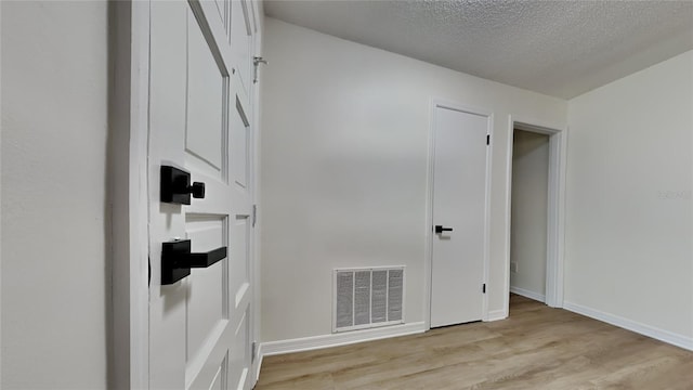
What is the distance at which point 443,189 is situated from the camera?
7.93 ft

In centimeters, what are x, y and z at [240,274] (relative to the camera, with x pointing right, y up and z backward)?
(-41, -31, -107)

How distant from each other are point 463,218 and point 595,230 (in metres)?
1.43

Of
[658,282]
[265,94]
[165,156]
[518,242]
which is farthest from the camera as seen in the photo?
[518,242]

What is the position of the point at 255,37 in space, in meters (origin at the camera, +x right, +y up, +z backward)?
(-0.49, 0.84, -1.46)

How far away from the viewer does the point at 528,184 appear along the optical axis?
11.0 ft

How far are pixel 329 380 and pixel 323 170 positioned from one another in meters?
1.37

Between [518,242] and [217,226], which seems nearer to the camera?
[217,226]

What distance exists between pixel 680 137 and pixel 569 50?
115 centimetres

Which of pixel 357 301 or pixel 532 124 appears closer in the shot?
pixel 357 301

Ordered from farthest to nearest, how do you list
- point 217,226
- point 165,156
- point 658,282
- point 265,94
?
point 658,282
point 265,94
point 217,226
point 165,156

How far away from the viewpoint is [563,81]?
262 cm

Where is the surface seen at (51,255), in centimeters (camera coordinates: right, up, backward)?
(-23, -5, -21)

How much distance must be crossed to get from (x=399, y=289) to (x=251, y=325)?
1.26m

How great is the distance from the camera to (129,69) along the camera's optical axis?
282 mm

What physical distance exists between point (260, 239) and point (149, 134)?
159cm

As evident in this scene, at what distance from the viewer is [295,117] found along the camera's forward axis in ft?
6.48

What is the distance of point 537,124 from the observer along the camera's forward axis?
2836mm

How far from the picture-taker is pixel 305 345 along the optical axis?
197 centimetres

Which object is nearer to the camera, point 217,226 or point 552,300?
point 217,226

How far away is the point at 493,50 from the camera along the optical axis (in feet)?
7.15

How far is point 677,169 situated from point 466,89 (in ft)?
5.84

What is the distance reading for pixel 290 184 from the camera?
1961mm
